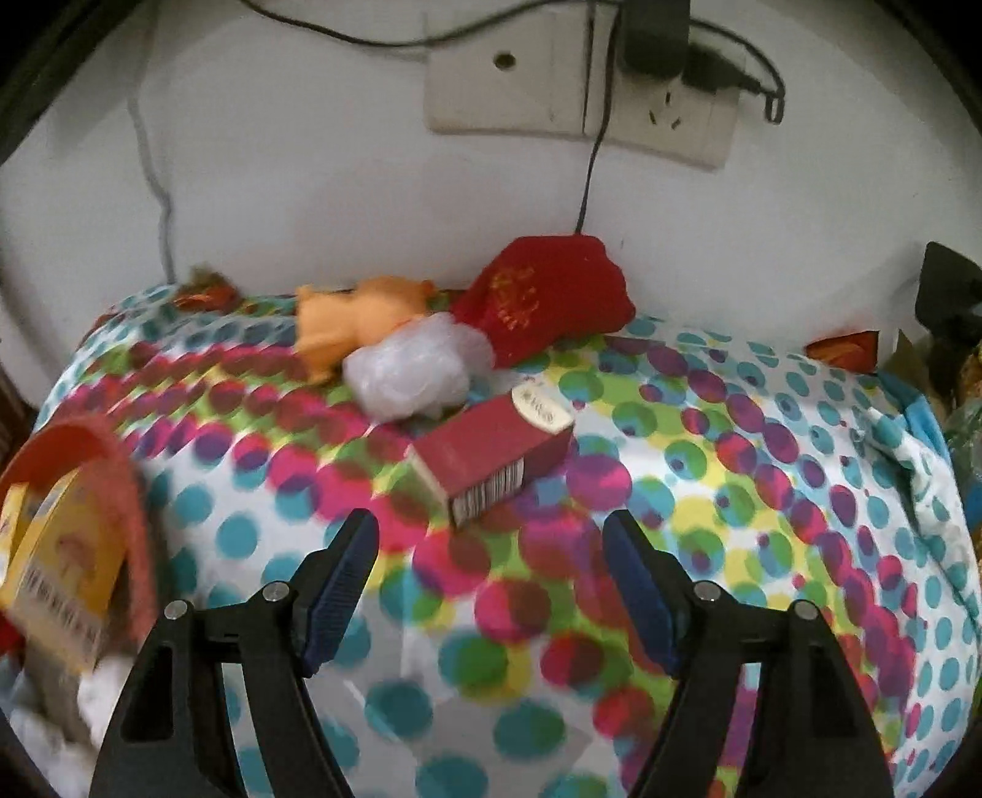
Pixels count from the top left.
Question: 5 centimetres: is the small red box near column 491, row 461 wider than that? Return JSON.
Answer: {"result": false}

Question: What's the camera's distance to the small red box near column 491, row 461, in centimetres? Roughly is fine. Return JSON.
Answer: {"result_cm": 13}

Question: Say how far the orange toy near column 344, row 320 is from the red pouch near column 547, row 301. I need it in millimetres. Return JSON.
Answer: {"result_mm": 102}

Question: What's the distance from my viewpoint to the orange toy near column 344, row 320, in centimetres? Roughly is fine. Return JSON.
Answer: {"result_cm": 17}

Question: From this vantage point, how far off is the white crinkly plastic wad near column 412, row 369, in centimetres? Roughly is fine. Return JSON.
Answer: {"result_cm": 15}

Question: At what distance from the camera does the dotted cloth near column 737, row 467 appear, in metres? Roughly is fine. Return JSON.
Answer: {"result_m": 0.16}

